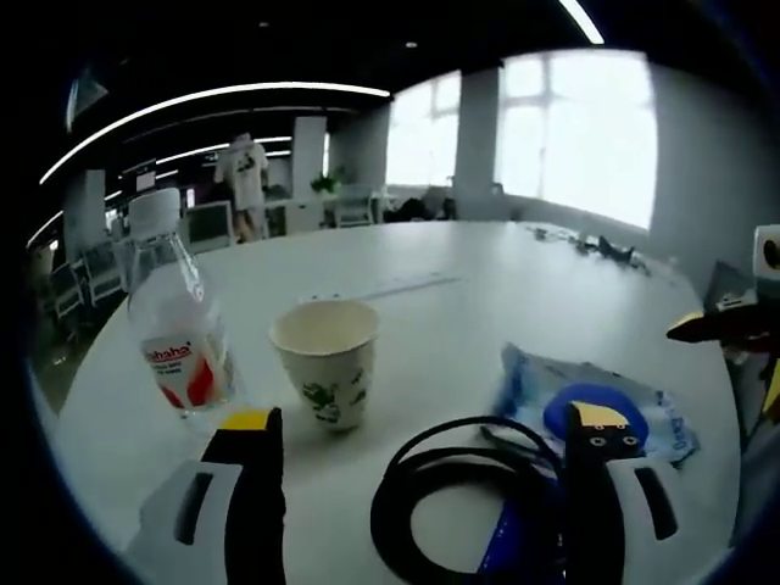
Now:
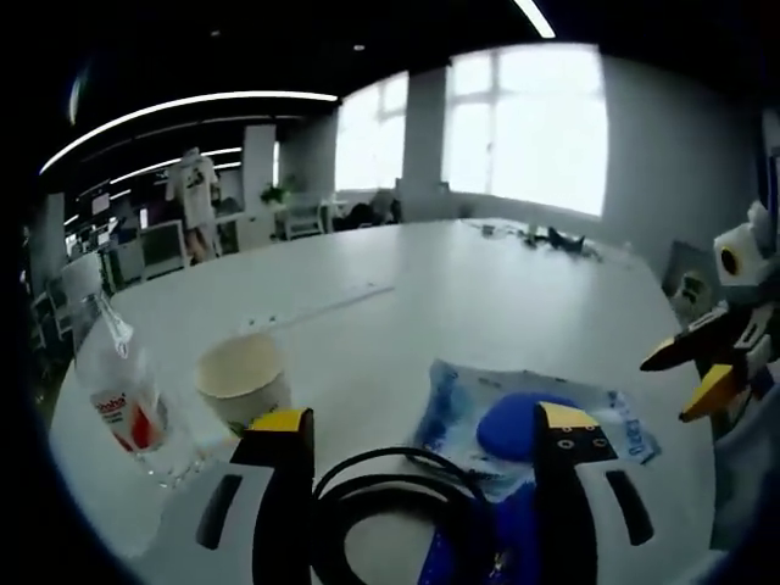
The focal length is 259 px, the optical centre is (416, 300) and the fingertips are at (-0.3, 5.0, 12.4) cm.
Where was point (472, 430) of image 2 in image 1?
[538, 413]
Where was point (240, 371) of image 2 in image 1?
[326, 332]
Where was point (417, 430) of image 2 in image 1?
[494, 406]
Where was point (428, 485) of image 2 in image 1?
[499, 459]
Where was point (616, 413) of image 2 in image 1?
[662, 411]
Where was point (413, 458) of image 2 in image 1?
[487, 431]
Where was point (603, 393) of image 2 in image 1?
[652, 391]
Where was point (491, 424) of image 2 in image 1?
[557, 409]
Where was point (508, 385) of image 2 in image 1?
[571, 375]
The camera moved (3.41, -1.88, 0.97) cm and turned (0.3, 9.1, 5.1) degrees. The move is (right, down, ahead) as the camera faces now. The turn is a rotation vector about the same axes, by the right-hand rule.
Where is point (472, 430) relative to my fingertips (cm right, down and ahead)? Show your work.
Match in image 1: (538, 413)
Lens distortion: large, but it mostly cancels out here
Corrected for the turn = (538, 413) rotated by (-0.3, -9.1, -5.1) degrees = (500, 399)
Disparity in y = 399 - 430 = -31 px
Pixels from centre = 399 - 300 = 99 px
Depth = (focal length * move down - pixels from centre * move ahead) / disparity = (259 * (-1.88) - 99 * 0.97) / (-31) = (-486.92 - 96.03) / (-31) = -582.95 / (-31) = 18.8 cm
Right of the camera ~ 4.6 cm
Down from the camera ~ 10.6 cm
From the fingertips = (right, down, depth) - fingertips = (4.6, 10.6, 18.8) - (-0.3, 5.0, 12.4) = (4.9, 5.6, 6.4) cm
Between the fingers? no
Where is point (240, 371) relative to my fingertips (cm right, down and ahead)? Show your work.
Match in image 1: (326, 332)
Lens distortion: too large to triangulate
Depth by eye ~ 14.7 cm
Right of the camera ~ -12.4 cm
Down from the camera ~ 5.0 cm
From the fingertips = (right, down, depth) - fingertips = (-12.4, 5.0, 14.7) - (-0.3, 5.0, 12.4) = (-12.1, 0.0, 2.3) cm
Between the fingers? no
